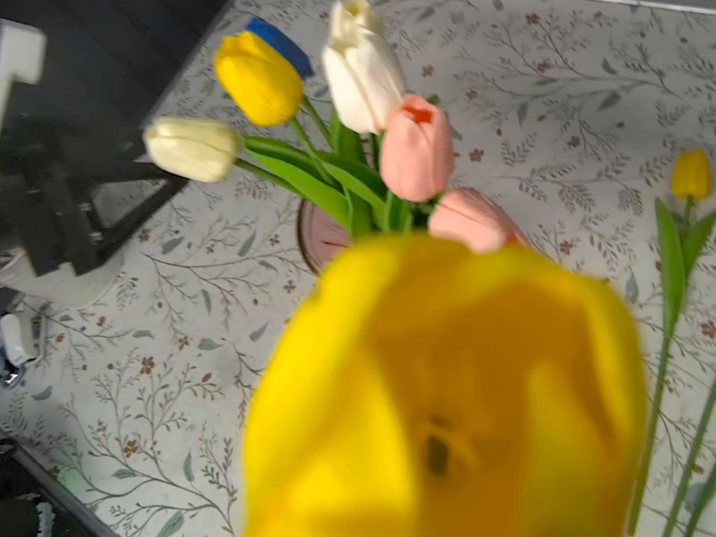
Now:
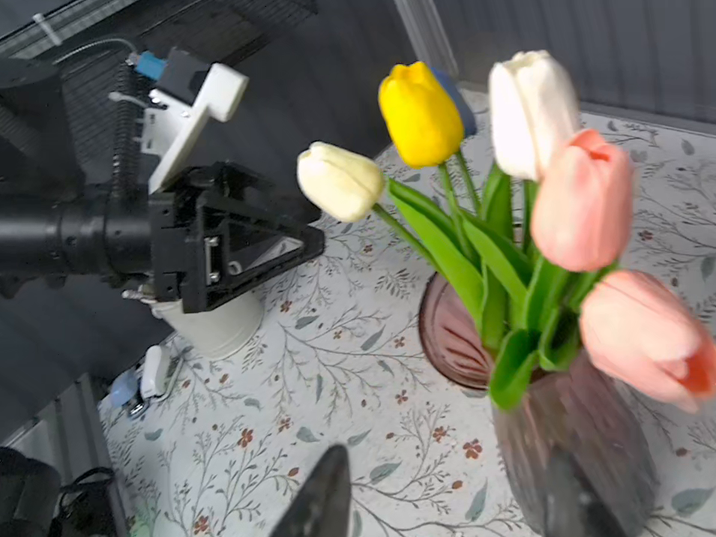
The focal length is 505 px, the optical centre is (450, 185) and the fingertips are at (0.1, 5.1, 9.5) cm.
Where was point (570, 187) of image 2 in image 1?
[406, 145]
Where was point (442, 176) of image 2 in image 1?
[293, 127]
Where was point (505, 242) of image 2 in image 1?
[359, 167]
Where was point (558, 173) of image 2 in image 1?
[395, 135]
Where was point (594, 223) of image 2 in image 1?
[428, 170]
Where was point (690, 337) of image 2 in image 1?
[499, 235]
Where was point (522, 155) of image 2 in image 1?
[362, 118]
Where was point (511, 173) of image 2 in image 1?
[356, 131]
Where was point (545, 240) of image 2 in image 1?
[394, 186]
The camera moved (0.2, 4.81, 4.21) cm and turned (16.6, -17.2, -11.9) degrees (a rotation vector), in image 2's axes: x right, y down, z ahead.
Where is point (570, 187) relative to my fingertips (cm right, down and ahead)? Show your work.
Same point in image 1: (406, 145)
Lens distortion: small
With the camera's turn undone = (406, 145) rotated by (-16.6, 17.2, 11.9) degrees = (554, 302)
Disparity in y = 302 - 187 = 115 px
Pixels from centre = 302 - 185 = 117 px
Depth = (focal length * move down - pixels from centre * move ahead) / disparity = (505 * 4.81 - 117 * 4.21) / 115 = (2429.05 - 492.57) / 115 = 1936.48 / 115 = 16.8 cm
Right of the camera = (x - centre x) * depth / focal length = (570 - 450) * 16.8 / 505 = 4.0 cm
Down from the camera = (y - centre y) * depth / focal length = (187 - 185) * 16.8 / 505 = 0.1 cm
From the fingertips = (right, down, depth) - fingertips = (4.0, 0.1, 16.8) - (0.1, 5.1, 9.5) = (3.9, -5.0, 7.3) cm
Between the fingers? no
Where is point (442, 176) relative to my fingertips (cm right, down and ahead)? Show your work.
Same point in image 1: (293, 127)
Lens distortion: small
With the camera's turn undone = (293, 127) rotated by (-16.6, 17.2, 11.9) degrees = (449, 259)
Disparity in y = 259 - 176 = 83 px
Pixels from centre = 259 - 185 = 74 px
Depth = (focal length * move down - pixels from centre * move ahead) / disparity = (505 * 4.81 - 74 * 4.21) / 83 = (2429.05 - 311.54) / 83 = 2117.51 / 83 = 25.5 cm
Right of the camera = (x - centre x) * depth / focal length = (442 - 450) * 25.5 / 505 = -0.4 cm
Down from the camera = (y - centre y) * depth / focal length = (176 - 185) * 25.5 / 505 = -0.5 cm
From the fingertips = (right, down, depth) - fingertips = (-0.4, -0.5, 25.5) - (0.1, 5.1, 9.5) = (-0.5, -5.6, 16.0) cm
Between the fingers? no
